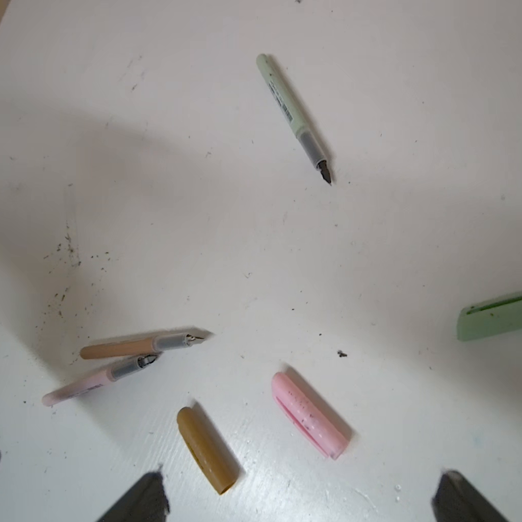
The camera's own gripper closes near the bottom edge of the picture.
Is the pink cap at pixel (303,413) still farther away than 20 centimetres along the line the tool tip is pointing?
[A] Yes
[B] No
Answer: [B] No
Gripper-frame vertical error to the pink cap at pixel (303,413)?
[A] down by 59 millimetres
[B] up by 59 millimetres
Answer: [A] down by 59 millimetres
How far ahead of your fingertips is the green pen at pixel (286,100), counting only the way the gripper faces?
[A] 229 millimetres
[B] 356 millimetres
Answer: [A] 229 millimetres
